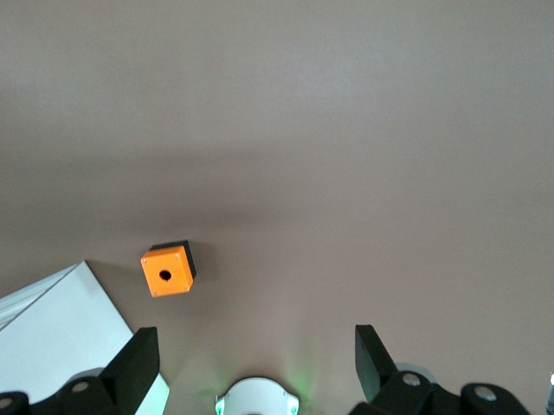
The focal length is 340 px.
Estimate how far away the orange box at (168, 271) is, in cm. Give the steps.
Physical size: about 9.2 cm
Edges: (165, 244), (172, 293)
Apparent size = sqrt((172 - 165)^2 + (293 - 244)^2) = 49 px
Depth = focal length * physical size / apparent size = 340 * 9.2 / 49 = 63.8 cm
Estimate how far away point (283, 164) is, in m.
0.609
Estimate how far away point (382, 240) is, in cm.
65.5
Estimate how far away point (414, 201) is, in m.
0.631
